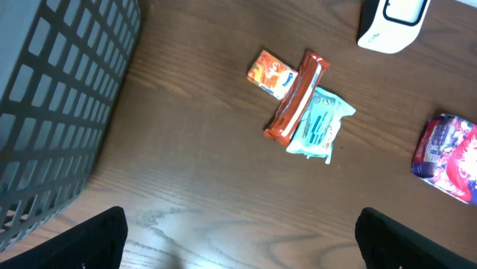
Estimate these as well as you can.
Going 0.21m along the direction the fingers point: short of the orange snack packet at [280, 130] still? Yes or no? yes
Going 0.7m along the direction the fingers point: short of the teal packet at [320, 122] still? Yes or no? no
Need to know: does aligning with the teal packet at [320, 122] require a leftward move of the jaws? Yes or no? no
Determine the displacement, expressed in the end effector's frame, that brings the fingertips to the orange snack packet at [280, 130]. Measured from the fingertips in gripper coordinates, the orange snack packet at [280, 130] lies 6.9cm right, 10.4cm down and 30.5cm forward.
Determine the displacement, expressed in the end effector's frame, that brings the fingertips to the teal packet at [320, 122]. In the end effector's own frame, reaching the teal packet at [320, 122] takes a move of 13.7cm right, 9.0cm down and 31.0cm forward.
